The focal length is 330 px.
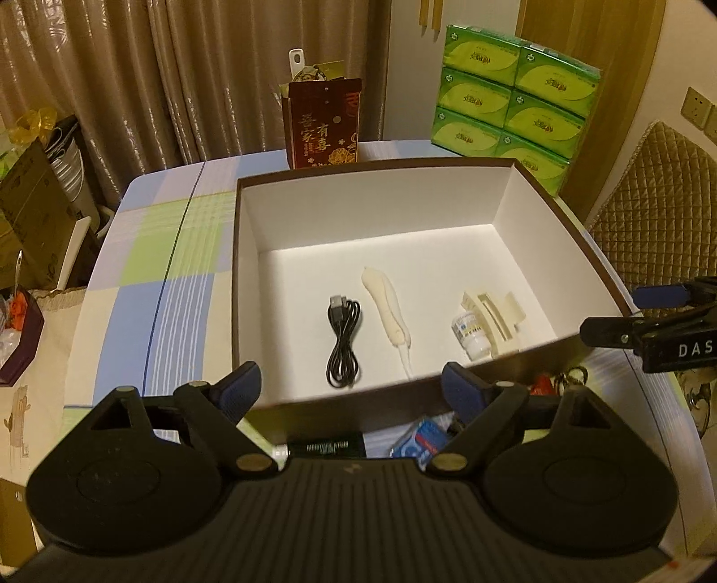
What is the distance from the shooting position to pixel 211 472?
55 millimetres

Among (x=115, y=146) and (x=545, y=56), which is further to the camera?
(x=115, y=146)

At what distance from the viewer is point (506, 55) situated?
0.402 m

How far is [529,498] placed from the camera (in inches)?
1.84

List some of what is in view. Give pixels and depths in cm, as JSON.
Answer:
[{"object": "dark red gift bag", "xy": [323, 130], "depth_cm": 45.4}, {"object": "long cream handle", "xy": [388, 310], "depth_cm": 36.8}, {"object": "cream plastic holder", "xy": [493, 319], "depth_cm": 33.9}, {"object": "small white bottle", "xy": [471, 334], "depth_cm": 33.1}, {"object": "checked cloth", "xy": [157, 278], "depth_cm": 39.3}, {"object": "black labelled tube", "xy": [325, 449], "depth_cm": 27.4}]

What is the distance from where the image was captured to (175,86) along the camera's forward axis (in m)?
1.003

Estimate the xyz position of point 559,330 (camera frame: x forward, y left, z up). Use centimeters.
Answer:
(34.6, -24.2, -4.6)

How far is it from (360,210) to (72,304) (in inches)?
32.93

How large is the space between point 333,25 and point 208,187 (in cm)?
103.1

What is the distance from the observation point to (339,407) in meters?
0.216

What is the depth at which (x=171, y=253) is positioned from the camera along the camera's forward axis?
1.380 ft

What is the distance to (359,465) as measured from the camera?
0.201 feet

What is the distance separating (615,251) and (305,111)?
0.916m

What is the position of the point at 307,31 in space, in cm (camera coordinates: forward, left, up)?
(103.1, 19.2, 103.1)

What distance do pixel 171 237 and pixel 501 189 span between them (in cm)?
47.4

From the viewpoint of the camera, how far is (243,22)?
94.6 cm

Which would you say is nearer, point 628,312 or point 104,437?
point 104,437

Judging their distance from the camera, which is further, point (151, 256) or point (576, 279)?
point (151, 256)
